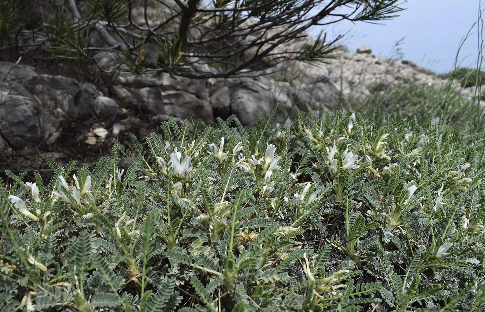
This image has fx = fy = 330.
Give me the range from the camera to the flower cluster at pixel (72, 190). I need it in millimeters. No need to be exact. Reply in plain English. The z-distance from the camera to the flower cluster at pixel (72, 190) is 275 millimeters.
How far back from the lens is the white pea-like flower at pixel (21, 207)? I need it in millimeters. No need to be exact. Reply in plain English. In camera coordinates, the white pea-like flower at pixel (21, 207) has a depth of 252 millimeters.
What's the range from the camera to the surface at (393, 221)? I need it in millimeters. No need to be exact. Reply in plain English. The surface at (393, 221) is at a depth of 303 millimeters.
